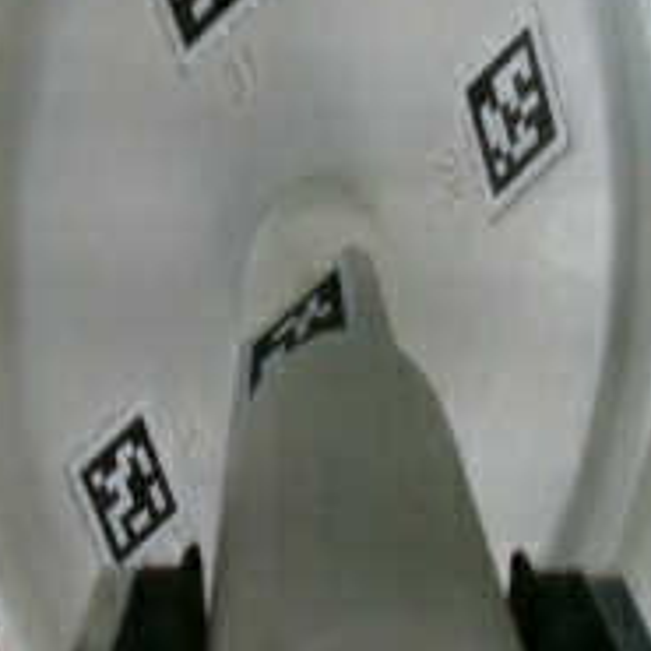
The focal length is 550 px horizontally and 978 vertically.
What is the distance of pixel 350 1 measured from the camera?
0.482 ft

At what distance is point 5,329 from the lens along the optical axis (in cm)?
15.0

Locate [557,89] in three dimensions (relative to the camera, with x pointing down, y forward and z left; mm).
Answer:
(-37, 156, -65)

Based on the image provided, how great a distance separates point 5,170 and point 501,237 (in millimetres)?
135

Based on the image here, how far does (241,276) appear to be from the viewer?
0.508 feet

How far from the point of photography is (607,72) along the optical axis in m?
0.157

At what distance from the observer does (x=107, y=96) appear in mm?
144

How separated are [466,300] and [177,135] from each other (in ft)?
0.281

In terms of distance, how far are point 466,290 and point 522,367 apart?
2.3 cm

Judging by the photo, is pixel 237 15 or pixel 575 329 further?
pixel 575 329

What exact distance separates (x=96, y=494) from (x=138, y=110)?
0.063 metres

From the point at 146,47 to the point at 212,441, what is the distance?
64 mm

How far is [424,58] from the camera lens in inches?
5.96

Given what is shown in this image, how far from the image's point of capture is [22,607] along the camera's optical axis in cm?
15.8

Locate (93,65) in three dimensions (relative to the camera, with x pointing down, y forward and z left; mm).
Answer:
(-38, 143, 60)

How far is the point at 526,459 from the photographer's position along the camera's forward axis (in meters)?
0.173

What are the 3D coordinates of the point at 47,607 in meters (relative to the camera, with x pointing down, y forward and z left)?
(0.046, 0.162, 0.081)

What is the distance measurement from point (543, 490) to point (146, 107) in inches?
5.27

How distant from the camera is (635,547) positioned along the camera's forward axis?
16.5 cm

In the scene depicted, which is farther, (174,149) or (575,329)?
(575,329)
